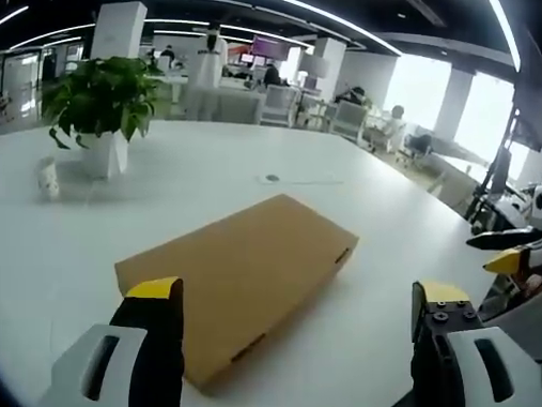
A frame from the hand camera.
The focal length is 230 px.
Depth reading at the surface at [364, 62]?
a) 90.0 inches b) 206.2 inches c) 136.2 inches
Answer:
b
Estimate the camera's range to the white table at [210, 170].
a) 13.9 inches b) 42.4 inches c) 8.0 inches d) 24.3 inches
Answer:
d
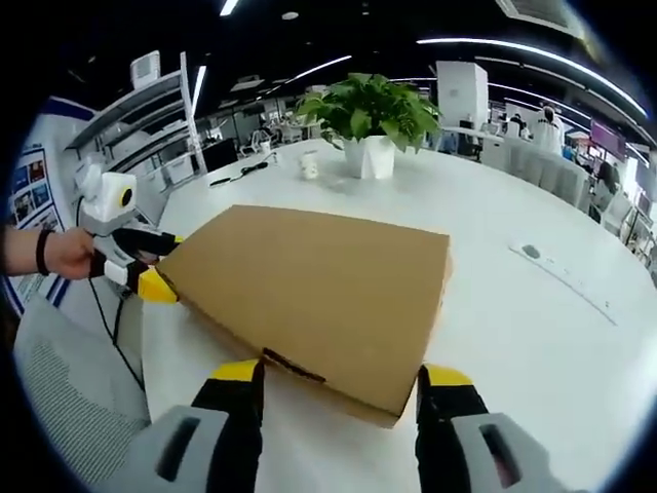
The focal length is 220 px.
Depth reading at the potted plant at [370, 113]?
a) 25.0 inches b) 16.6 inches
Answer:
b
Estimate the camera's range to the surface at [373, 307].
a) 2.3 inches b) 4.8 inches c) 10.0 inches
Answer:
b
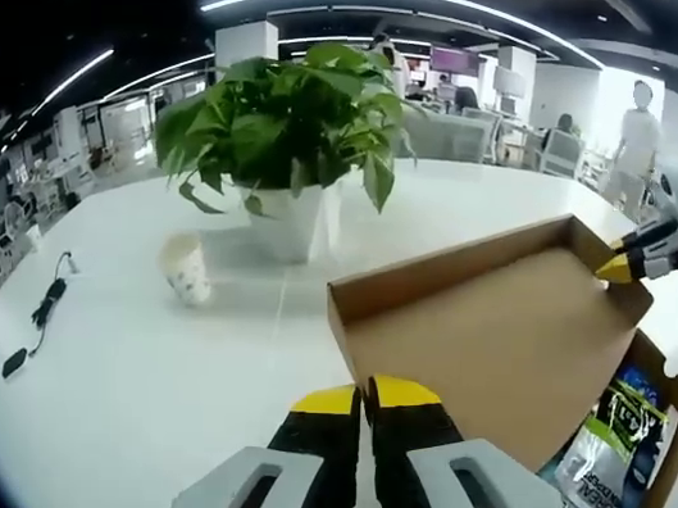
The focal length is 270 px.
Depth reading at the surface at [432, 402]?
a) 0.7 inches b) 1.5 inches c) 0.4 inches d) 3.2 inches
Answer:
d
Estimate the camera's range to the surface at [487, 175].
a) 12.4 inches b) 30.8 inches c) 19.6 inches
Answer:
b
